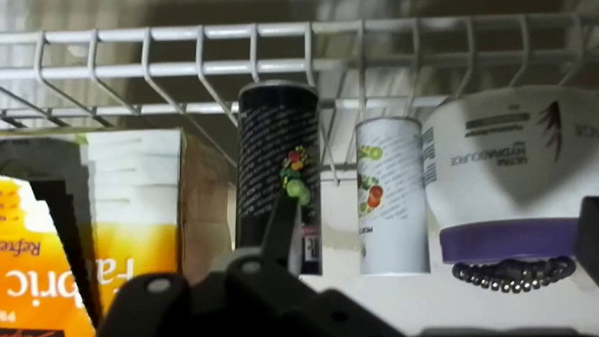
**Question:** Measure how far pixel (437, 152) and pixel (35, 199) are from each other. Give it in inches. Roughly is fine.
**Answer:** 8 in

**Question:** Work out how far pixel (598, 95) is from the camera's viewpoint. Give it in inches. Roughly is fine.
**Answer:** 10 in

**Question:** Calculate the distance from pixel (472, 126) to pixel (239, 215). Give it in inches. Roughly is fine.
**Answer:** 5 in

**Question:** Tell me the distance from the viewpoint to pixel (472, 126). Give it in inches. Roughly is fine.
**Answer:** 10 in

